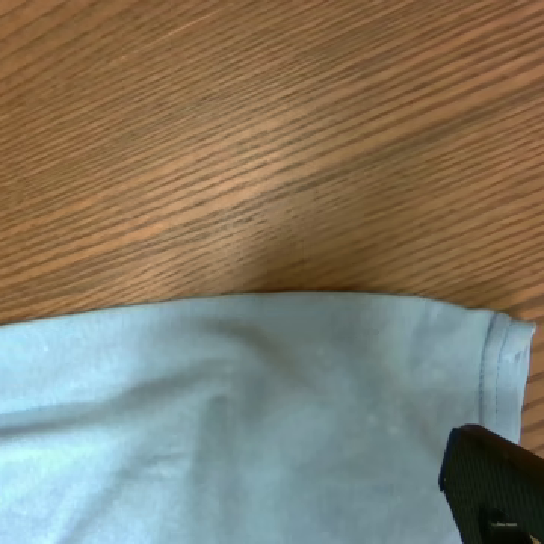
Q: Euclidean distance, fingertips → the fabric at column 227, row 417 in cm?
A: 13.5 cm
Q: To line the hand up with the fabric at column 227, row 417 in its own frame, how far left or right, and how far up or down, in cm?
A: right: 0.5 cm, then down: 8.4 cm
